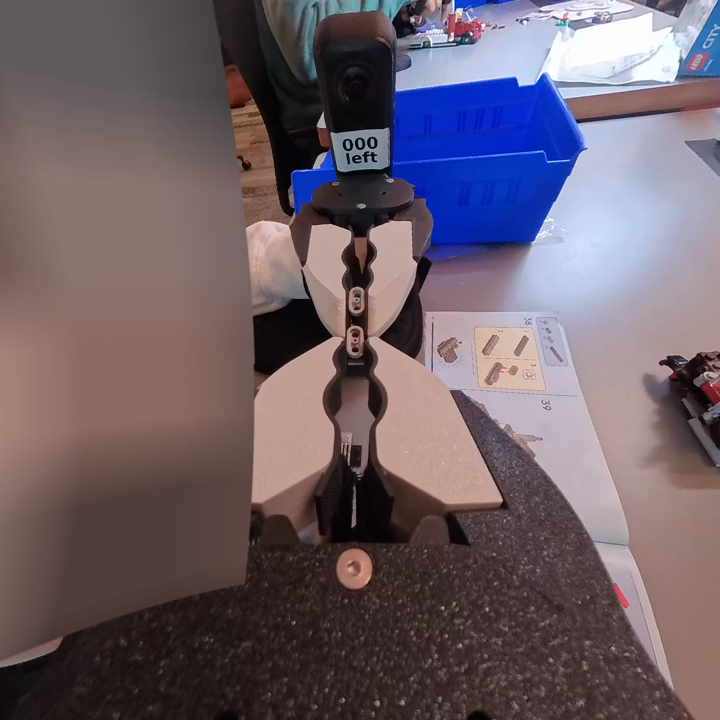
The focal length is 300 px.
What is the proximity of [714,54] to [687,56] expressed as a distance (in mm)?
30

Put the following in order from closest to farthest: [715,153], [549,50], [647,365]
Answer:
[647,365] → [715,153] → [549,50]

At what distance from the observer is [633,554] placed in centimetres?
18.4

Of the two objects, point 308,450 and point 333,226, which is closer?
point 308,450

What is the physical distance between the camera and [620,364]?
0.256m

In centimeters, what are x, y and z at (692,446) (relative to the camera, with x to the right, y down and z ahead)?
(23.5, 6.1, 21.3)

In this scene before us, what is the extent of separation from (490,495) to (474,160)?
0.316 metres

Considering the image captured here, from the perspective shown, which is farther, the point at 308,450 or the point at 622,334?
the point at 622,334

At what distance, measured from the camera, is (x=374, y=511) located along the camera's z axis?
217mm

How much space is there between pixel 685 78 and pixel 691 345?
1.760 ft

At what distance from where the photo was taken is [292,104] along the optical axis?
846mm

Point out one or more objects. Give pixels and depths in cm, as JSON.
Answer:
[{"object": "blue bin", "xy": [486, 164], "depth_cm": 28.5}, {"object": "open instruction booklet", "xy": [506, 350], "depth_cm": 27.9}]

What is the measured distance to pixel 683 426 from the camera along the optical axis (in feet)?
0.727

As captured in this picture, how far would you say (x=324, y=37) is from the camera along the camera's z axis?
156 mm

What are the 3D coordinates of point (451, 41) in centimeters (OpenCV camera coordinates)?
(23.4, -81.6, 77.4)

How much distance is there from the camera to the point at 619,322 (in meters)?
0.280

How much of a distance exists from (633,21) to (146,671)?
0.994 metres

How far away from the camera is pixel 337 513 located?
219mm
